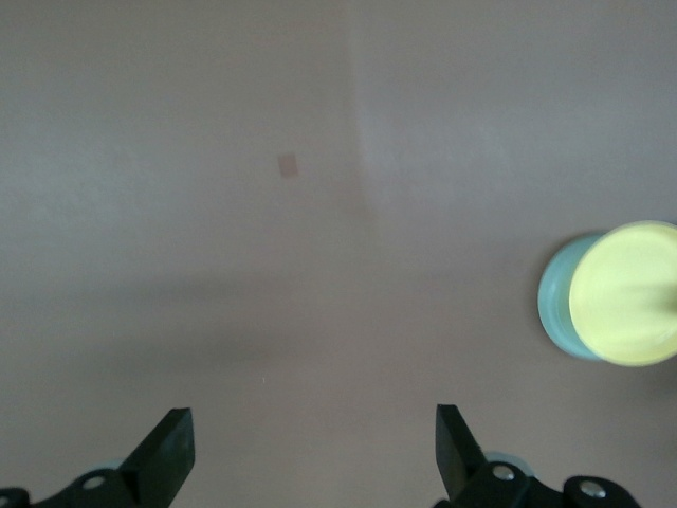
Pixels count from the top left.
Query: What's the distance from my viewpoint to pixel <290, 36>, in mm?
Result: It's 534 mm away.
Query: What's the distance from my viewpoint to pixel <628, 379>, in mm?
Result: It's 591 mm away.
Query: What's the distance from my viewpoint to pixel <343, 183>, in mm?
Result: It's 556 mm away.
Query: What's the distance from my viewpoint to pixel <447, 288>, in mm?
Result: It's 574 mm away.
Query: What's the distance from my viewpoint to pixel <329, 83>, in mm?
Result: It's 541 mm away.
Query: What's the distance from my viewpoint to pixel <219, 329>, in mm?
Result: It's 577 mm away.
